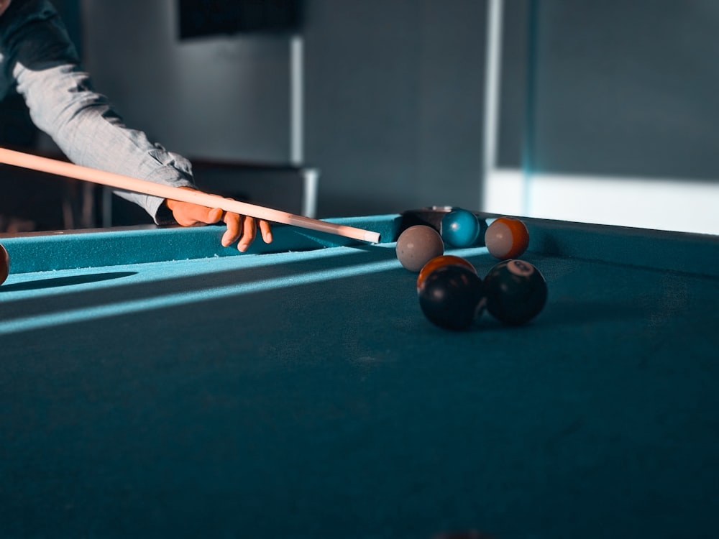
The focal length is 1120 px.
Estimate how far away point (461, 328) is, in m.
0.98
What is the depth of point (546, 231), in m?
1.38
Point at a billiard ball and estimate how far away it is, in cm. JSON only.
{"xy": [451, 297], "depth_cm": 96.9}
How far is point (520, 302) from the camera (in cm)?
98.9
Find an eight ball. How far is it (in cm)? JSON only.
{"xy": [515, 292], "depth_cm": 99.1}
